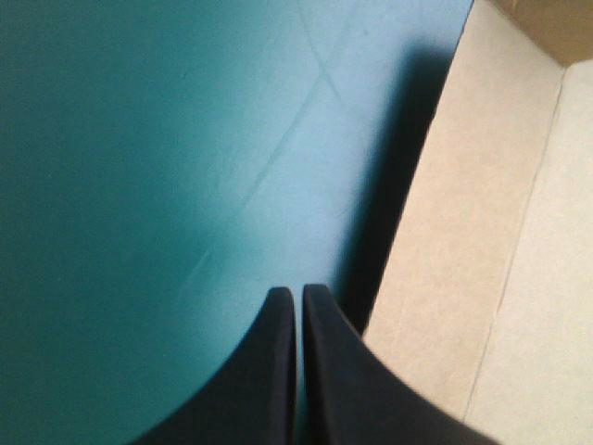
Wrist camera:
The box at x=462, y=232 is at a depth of 27.6 cm.
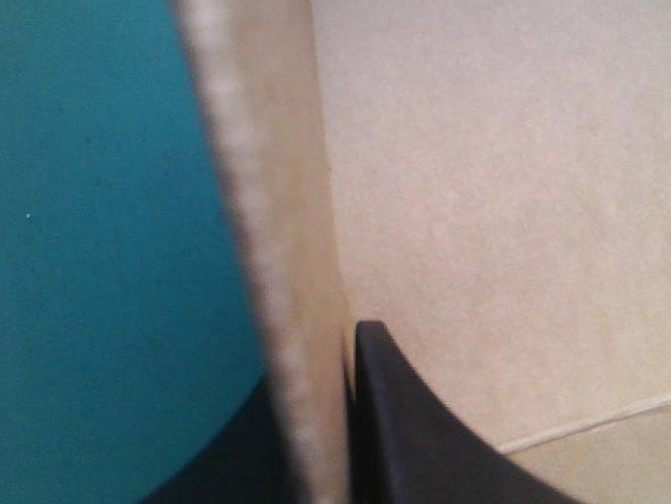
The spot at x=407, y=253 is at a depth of 25.6 cm.
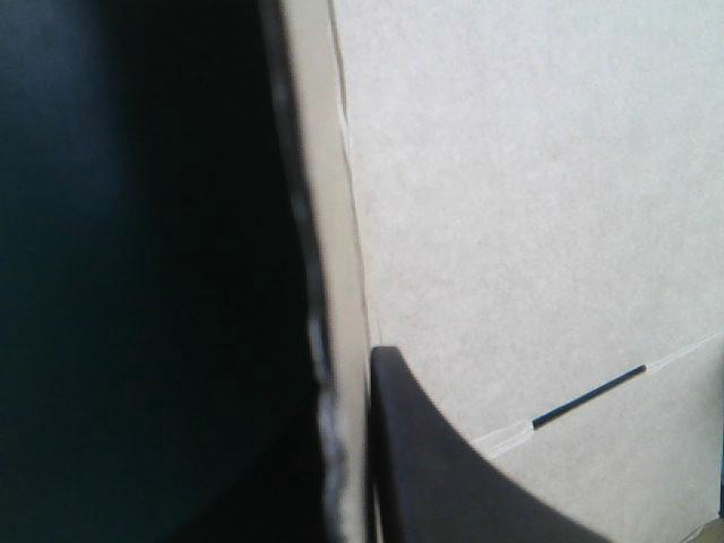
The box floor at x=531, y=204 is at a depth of 18.0 cm.
